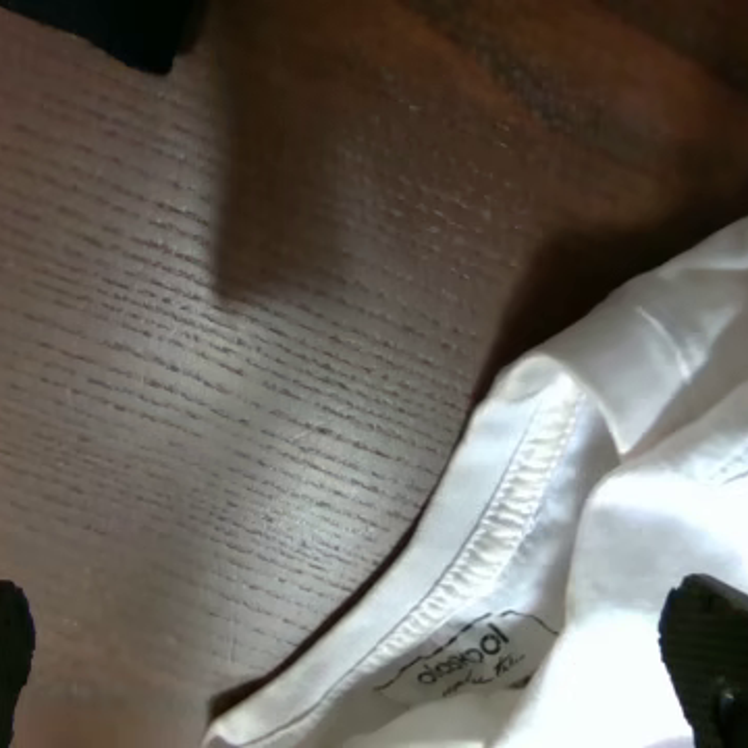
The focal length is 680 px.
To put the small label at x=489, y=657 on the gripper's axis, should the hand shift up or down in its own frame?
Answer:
down
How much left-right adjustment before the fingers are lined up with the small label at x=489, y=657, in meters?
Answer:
0.037m right
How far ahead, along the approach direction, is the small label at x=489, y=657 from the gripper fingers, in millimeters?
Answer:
about 53mm
